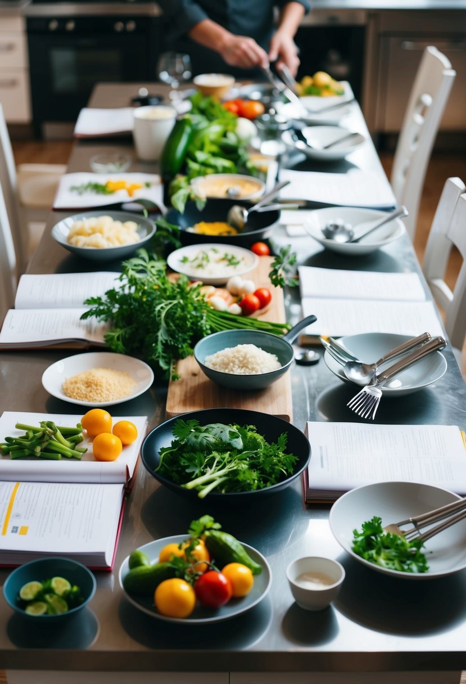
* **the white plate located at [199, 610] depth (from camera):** 1.75 meters
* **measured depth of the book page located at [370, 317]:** 2.49 meters
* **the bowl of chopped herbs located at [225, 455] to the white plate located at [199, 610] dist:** 0.28 meters
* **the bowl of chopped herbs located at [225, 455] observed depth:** 1.93 meters
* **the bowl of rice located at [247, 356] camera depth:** 2.21 meters
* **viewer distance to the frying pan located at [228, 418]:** 2.10 meters
